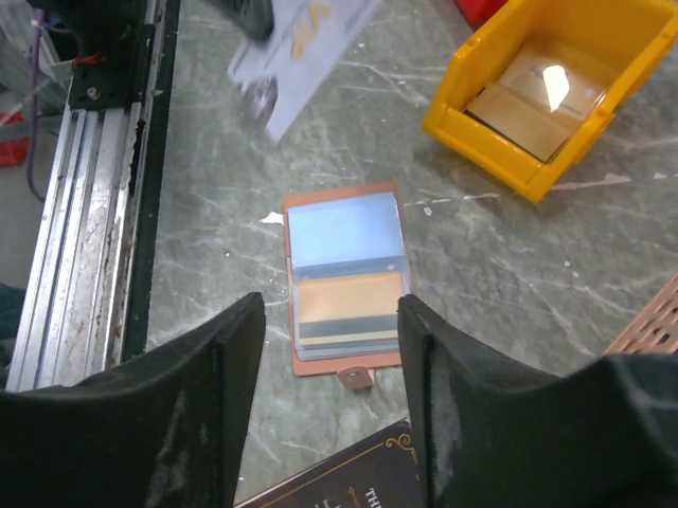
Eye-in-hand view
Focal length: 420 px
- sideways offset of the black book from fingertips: right by 0.022 m
